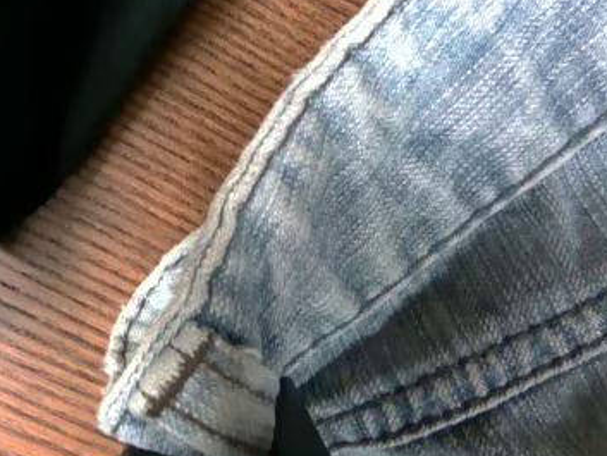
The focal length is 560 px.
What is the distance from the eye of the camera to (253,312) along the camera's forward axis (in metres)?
0.09

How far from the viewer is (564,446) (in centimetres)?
11.3

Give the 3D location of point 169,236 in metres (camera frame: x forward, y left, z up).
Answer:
(0.095, 0.023, -0.001)

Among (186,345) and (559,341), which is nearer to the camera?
(186,345)

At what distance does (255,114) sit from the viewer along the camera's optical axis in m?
0.09

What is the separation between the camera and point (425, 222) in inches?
3.85

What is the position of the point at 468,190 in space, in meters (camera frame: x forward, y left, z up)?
(0.098, -0.027, 0.006)

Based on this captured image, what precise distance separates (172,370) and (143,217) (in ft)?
0.10

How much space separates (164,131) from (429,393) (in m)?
0.07

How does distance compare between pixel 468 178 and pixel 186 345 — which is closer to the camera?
pixel 186 345

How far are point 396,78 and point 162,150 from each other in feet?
0.13

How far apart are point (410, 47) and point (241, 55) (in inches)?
1.06

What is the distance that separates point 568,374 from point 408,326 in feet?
0.11

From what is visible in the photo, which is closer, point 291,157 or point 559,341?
point 291,157

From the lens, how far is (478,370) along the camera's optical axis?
4.16 inches

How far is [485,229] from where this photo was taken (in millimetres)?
101

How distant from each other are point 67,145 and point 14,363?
4.2cm

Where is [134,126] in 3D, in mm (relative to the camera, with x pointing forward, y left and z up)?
(90, 28, 17)

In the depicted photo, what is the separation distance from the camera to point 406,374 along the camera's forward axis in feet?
0.34

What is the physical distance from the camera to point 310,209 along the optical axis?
9.0 centimetres

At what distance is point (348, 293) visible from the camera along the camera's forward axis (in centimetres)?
9.7
